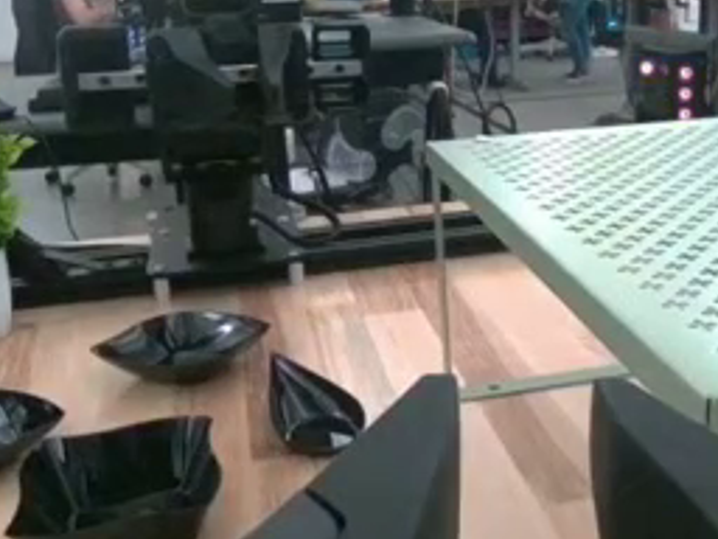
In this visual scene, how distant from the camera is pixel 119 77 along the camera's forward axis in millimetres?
577

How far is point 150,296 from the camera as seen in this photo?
2.427 ft

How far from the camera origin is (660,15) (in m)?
4.209

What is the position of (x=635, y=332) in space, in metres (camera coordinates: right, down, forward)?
(0.070, 0.016, 0.225)

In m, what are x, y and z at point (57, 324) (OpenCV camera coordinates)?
(-0.217, 0.040, 0.685)

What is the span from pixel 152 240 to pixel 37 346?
0.542ft

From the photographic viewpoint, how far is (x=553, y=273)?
0.930 ft

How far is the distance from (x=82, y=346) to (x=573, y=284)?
1.491 feet

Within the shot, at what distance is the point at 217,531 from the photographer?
42.0 cm

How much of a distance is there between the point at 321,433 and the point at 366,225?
34.8 cm

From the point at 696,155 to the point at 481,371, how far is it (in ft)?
0.659

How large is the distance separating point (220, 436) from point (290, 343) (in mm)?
122

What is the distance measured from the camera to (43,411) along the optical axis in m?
0.527

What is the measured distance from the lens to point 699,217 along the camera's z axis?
31.5 centimetres

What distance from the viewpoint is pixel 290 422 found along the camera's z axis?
492mm

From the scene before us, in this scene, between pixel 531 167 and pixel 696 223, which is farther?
pixel 531 167

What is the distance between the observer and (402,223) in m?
0.810

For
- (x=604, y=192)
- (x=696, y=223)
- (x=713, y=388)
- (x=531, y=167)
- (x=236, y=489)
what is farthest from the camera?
(x=236, y=489)

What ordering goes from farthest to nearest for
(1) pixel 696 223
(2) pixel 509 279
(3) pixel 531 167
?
(2) pixel 509 279 → (3) pixel 531 167 → (1) pixel 696 223

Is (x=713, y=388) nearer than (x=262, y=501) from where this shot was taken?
Yes

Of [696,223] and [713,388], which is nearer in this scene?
[713,388]

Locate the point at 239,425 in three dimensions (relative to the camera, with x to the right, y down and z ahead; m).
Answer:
(-0.064, 0.086, 0.512)

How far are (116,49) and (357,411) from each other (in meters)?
0.273
